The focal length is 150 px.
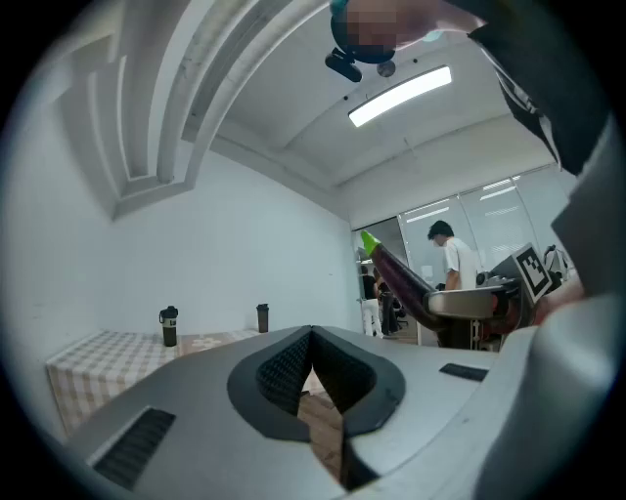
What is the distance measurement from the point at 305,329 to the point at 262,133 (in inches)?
103.20

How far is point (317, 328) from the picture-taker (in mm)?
101

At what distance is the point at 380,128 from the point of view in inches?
75.67

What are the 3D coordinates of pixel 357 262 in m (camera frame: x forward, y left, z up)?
(2.880, -0.885, -0.261)

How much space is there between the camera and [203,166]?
108.7 centimetres

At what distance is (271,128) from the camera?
69.66 inches

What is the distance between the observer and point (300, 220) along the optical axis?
193.5 cm

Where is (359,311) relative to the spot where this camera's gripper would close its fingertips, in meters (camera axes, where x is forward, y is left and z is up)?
(2.393, -0.831, -1.076)

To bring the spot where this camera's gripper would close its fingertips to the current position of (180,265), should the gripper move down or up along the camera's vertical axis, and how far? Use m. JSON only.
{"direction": "down", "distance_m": 0.060}

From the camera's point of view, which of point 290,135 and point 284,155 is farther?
point 284,155

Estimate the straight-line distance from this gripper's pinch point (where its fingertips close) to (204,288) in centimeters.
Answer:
117.3

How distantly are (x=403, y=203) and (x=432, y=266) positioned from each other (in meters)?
1.240

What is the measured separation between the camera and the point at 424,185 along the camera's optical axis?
2166 mm

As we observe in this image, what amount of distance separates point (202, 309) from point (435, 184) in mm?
3544

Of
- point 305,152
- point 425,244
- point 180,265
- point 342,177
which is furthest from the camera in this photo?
point 342,177

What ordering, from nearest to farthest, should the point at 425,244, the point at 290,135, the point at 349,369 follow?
1. the point at 349,369
2. the point at 290,135
3. the point at 425,244

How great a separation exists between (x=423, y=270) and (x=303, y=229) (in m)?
2.046

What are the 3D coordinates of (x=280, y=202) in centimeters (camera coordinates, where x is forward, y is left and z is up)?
(173.3, 40.6, 57.3)

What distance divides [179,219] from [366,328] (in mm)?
3031

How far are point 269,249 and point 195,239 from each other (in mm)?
688

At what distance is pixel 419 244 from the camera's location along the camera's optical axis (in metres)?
2.199

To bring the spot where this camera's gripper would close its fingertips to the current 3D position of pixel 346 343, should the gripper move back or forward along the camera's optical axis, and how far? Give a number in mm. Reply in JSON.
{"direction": "back", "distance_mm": 35}

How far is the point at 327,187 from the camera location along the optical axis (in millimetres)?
2991

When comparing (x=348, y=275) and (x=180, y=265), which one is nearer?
(x=180, y=265)

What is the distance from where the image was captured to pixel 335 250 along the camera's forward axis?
237.6 centimetres

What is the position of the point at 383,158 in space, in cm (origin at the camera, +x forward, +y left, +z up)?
(254.9, -143.1, 184.7)

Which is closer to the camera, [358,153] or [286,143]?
[286,143]
